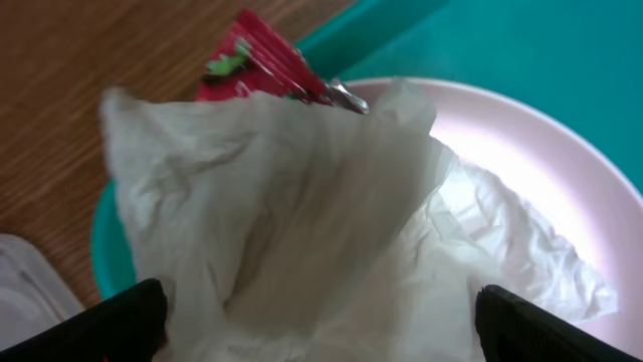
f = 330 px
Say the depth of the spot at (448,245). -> 0.105 m
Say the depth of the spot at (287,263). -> 0.102 m
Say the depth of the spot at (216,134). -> 0.099 m
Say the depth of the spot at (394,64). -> 0.123 m
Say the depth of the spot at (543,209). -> 0.111 m
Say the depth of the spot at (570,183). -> 0.105 m
